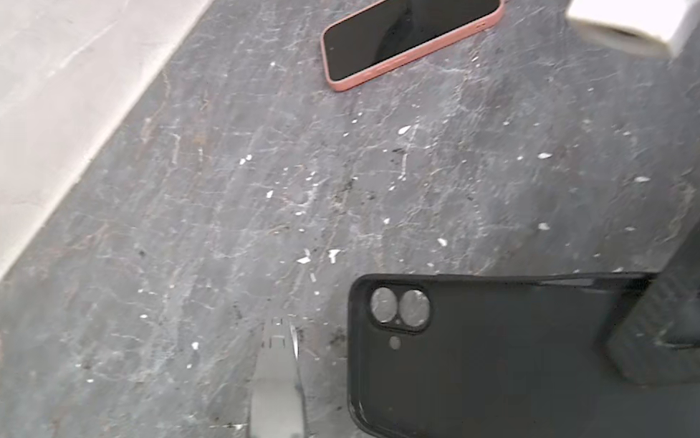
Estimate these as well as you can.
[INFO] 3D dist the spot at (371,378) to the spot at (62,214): 46 cm.
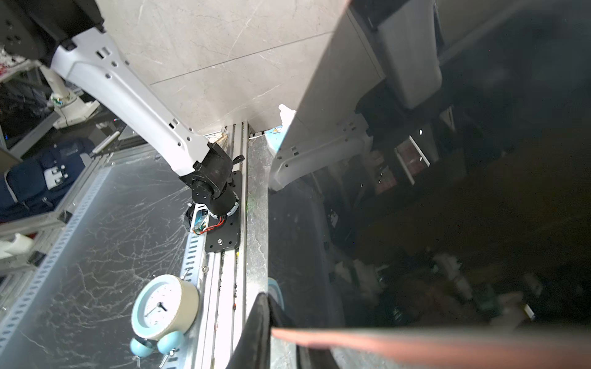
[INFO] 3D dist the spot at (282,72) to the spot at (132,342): 62 cm.
